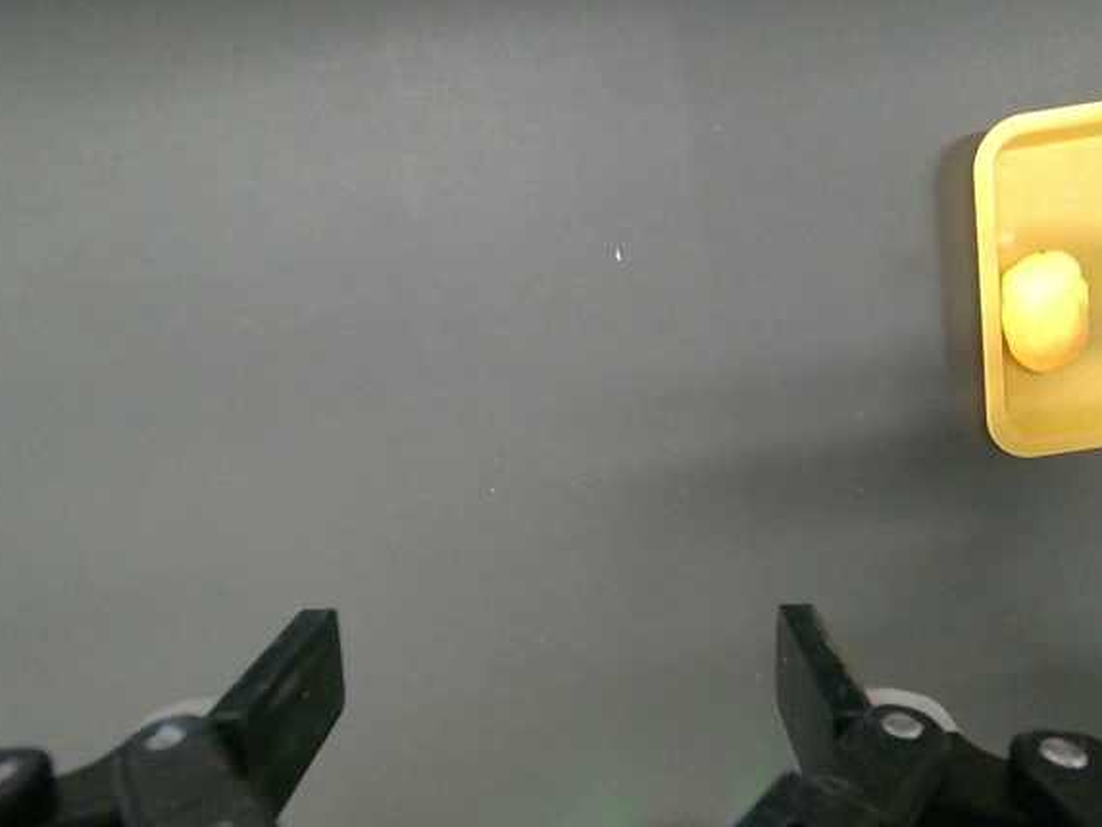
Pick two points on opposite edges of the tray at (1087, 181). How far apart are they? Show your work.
Real span ≈ 26.0 cm
Opposite edges: (1096, 104), (1096, 447)
Span in pixels = 447 - 104 = 343 px
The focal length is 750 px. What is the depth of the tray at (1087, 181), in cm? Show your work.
Distance from the camera = focal length * real span / span in pixels = 750 * 26.0 / 343 = 56.9 cm
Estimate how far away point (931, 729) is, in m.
0.104
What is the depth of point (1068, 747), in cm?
9.6
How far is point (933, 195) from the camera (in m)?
0.575
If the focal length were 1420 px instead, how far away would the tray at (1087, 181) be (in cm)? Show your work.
Distance from the camera = focal length * real span / span in pixels = 1420 * 26.0 / 343 = 107.6 cm
